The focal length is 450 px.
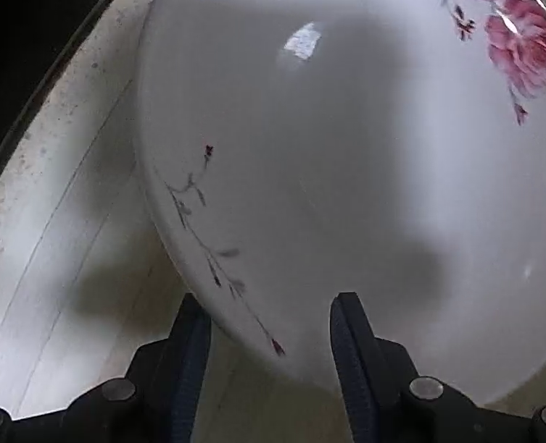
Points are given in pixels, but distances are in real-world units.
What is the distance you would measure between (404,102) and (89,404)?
0.521 ft

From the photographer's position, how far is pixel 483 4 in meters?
0.177

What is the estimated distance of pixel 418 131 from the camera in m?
0.175

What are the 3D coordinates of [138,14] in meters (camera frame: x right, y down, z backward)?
(-0.060, -0.091, -0.178)

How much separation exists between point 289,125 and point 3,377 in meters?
0.149

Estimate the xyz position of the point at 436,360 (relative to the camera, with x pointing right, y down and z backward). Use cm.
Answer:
(6.1, 5.4, -15.6)

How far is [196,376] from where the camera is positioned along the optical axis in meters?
0.094

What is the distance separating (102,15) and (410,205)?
0.505ft

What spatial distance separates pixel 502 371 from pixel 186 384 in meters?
0.131

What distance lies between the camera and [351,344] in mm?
95

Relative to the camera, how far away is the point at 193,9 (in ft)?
0.473

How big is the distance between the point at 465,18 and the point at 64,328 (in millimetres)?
216

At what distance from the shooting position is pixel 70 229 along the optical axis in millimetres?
159

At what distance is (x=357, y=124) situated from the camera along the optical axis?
0.171 m

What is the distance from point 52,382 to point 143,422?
0.322 ft

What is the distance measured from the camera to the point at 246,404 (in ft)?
0.535

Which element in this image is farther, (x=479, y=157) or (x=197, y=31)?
(x=479, y=157)

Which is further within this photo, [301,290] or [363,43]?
[363,43]

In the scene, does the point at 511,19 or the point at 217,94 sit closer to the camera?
the point at 217,94

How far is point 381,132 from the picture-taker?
173 mm

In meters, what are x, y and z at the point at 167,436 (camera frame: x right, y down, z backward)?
(-0.019, 0.040, -0.074)
